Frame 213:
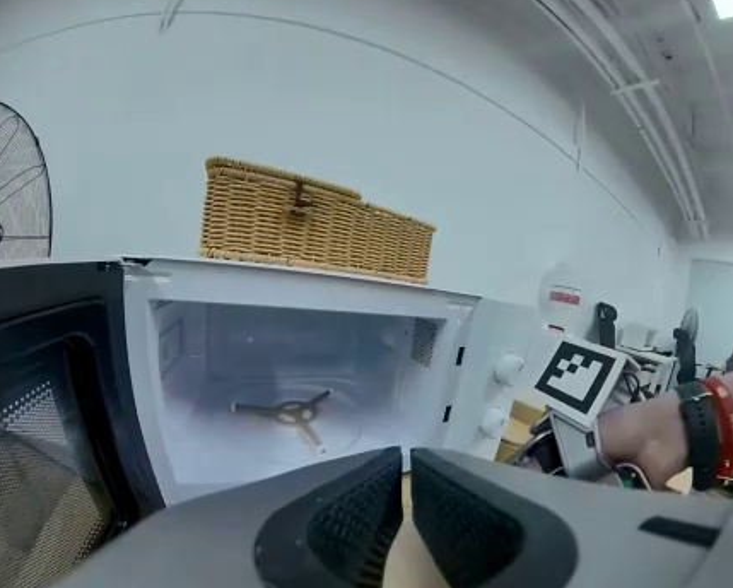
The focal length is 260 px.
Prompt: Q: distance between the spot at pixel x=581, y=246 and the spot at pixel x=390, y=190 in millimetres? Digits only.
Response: 1680

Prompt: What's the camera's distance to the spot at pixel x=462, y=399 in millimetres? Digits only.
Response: 290

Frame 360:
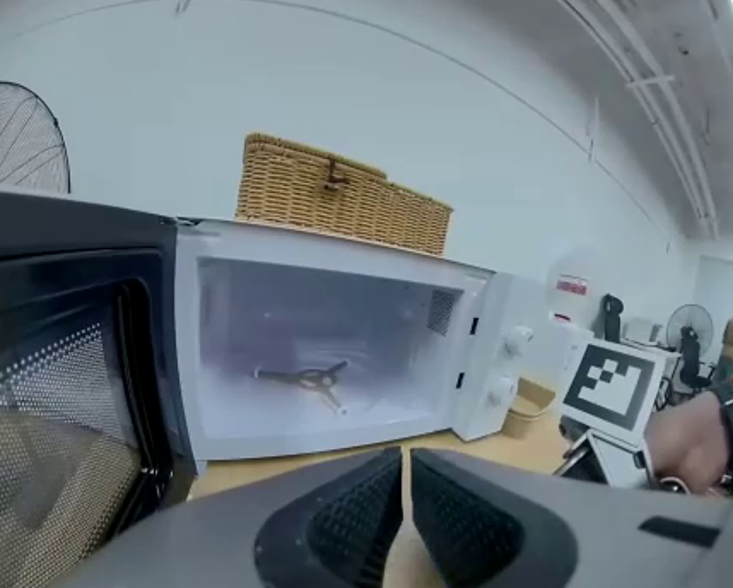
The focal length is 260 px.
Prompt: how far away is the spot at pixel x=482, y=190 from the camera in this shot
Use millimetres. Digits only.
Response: 1296

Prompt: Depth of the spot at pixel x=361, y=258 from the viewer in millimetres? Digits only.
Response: 246

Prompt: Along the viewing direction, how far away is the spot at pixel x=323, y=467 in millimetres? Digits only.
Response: 83

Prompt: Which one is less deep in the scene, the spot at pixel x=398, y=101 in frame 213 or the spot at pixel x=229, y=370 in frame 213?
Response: spot at pixel x=229, y=370 in frame 213

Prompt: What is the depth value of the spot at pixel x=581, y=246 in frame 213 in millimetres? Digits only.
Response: 1661

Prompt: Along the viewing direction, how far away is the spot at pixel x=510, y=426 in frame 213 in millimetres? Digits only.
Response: 432

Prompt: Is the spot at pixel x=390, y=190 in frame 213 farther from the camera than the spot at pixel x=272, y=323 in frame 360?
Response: yes

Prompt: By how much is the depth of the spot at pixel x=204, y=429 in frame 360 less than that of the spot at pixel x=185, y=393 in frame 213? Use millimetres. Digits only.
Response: 84

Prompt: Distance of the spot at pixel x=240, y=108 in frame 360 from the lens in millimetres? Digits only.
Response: 934

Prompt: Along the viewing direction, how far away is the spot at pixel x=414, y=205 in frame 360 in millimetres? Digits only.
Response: 362

